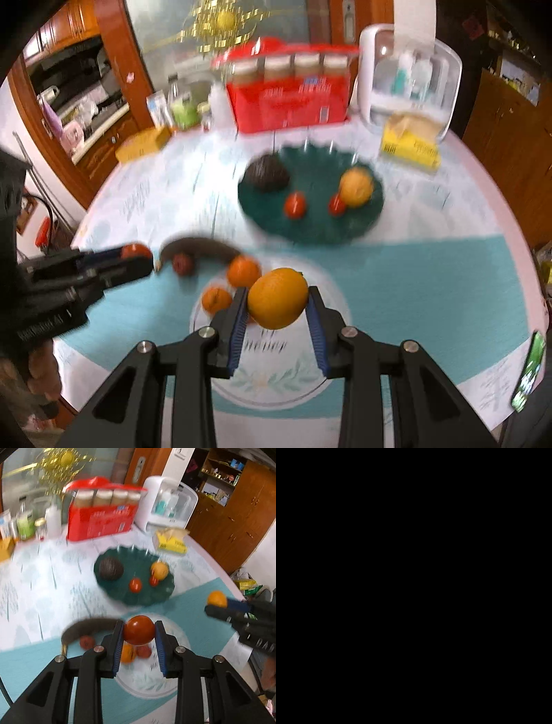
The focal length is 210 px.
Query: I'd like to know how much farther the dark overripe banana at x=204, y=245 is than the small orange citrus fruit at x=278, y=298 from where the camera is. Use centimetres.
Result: Approx. 17.4 cm
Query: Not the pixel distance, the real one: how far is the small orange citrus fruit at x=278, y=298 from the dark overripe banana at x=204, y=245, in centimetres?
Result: Approx. 20.2 cm
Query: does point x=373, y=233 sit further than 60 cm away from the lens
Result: No
